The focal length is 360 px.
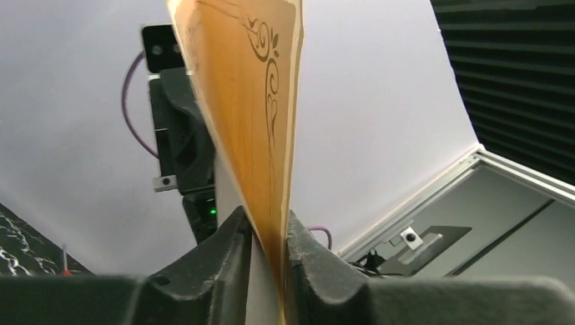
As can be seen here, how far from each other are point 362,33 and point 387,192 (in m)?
0.409

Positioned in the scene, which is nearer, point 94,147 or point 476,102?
point 94,147

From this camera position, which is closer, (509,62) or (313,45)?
(313,45)

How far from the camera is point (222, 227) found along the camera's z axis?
4.57 inches

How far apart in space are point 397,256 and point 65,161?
2.823ft

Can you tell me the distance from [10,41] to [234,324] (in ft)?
2.640

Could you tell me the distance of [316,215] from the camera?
92.8 cm

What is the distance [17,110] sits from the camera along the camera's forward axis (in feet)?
2.247

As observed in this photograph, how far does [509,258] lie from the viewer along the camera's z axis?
2.980 meters

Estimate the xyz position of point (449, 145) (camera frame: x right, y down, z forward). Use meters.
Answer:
(0.419, -0.044, 0.956)

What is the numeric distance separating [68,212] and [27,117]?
0.221m

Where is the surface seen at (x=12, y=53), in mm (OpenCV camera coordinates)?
(-523, -207, 655)

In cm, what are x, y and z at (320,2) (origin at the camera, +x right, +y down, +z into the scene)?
(6.4, -32.2, 73.3)

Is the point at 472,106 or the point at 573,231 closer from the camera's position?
the point at 573,231

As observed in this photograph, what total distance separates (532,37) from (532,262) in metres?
1.698

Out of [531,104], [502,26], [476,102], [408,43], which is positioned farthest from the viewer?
[476,102]

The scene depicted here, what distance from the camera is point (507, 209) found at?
3261 millimetres

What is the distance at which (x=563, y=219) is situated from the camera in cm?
299.8

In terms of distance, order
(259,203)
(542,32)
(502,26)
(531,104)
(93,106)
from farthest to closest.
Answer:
(531,104) → (502,26) → (542,32) → (93,106) → (259,203)

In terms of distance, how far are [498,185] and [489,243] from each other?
0.624 meters

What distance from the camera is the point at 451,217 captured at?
11.301 feet

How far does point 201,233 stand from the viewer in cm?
39.9

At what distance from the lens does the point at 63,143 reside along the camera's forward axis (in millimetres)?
727
